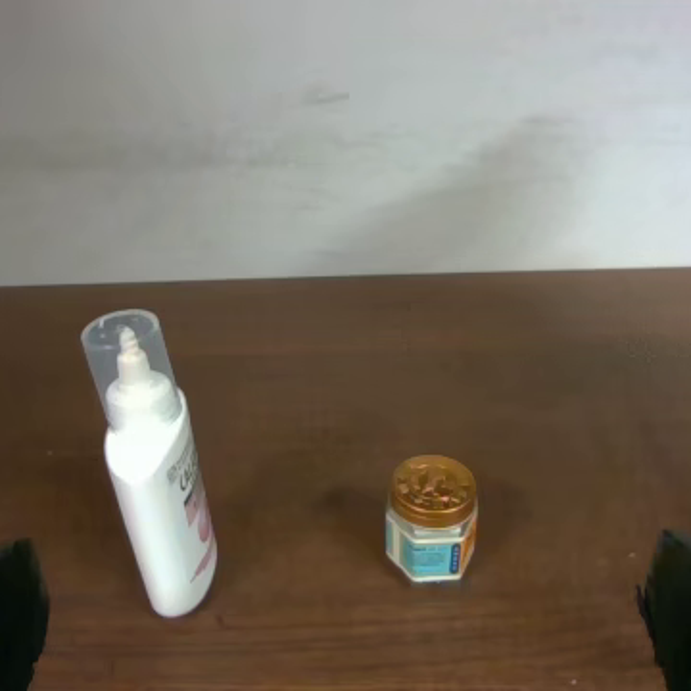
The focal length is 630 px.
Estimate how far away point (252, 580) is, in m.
0.306
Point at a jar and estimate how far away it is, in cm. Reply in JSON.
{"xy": [432, 498], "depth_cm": 28.3}
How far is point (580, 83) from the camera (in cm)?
53.4
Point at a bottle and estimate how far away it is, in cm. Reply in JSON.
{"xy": [150, 448], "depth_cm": 24.0}
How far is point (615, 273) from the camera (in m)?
0.612
